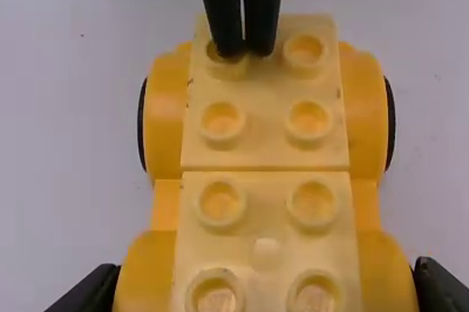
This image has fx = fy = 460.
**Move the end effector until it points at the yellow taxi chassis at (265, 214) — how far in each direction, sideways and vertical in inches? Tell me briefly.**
Translate 0.0 inches right and 0.9 inches up.

